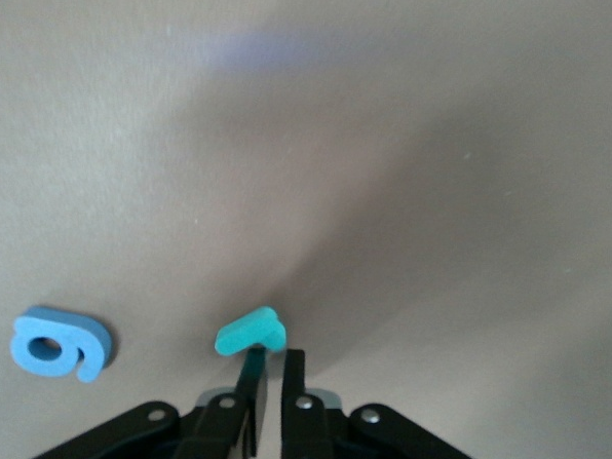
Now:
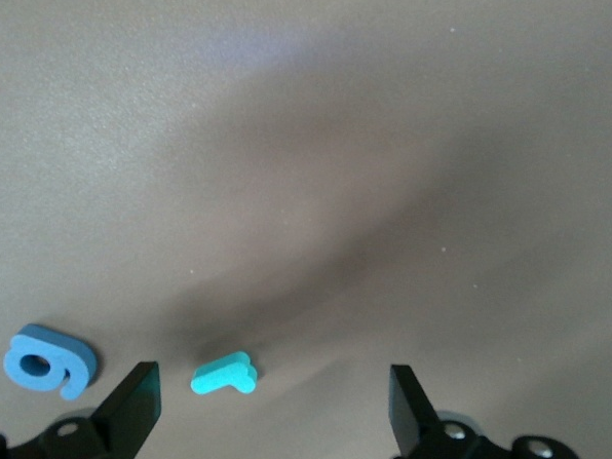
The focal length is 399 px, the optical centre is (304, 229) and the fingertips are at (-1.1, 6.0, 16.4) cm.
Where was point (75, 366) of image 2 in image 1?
[88, 343]
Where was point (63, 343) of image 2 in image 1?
[71, 321]
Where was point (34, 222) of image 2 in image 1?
[26, 207]
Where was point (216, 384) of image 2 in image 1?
[242, 343]
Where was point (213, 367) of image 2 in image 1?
[237, 324]
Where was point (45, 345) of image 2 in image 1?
[52, 325]
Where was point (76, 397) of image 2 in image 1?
[94, 379]
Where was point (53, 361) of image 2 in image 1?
[64, 342]
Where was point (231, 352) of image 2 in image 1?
[255, 308]
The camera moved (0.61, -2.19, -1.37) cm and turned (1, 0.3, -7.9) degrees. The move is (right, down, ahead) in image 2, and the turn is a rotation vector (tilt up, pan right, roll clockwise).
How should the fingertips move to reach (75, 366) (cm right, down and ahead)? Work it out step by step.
Same point in image 1: (88, 343)
Lens distortion: small
Corrected for the turn = (88, 343) rotated by (-1, -0.3, 7.9) degrees = (70, 320)
Disparity in y = 320 - 366 = -46 px
Pixels from centre = 320 - 229 = 91 px
Depth = (focal length · move down - pixels from centre · move ahead) / disparity = (399 · (-2.19) - 91 · (-1.37)) / (-46) = (-873.81 - (-124.67)) / (-46) = -749.14 / (-46) = 16.3 cm
Right of the camera ≈ -9.5 cm
Down from the camera ≈ 5.7 cm
From the fingertips = (right, down, depth) - fingertips = (-9.5, 5.7, 16.3) - (-1.1, 6.0, 16.4) = (-8.4, -0.3, -0.1) cm
Between the fingers? no
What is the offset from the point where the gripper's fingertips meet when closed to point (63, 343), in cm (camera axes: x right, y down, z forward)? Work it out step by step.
Same point in image 1: (71, 321)
Lens distortion: small
Corrected for the turn = (71, 321) rotated by (-1, -0.3, 7.9) degrees = (56, 295)
Disparity in y = 295 - 343 = -48 px
Pixels from centre = 295 - 229 = 66 px
Depth = (focal length · move down - pixels from centre · move ahead) / disparity = (399 · (-2.19) - 66 · (-1.37)) / (-48) = (-873.81 - (-90.42)) / (-48) = -783.39 / (-48) = 16.3 cm
Right of the camera ≈ -10.0 cm
Down from the camera ≈ 4.7 cm
From the fingertips = (right, down, depth) - fingertips = (-10.0, 4.7, 16.3) - (-1.1, 6.0, 16.4) = (-8.9, -1.3, -0.1) cm
Between the fingers? no
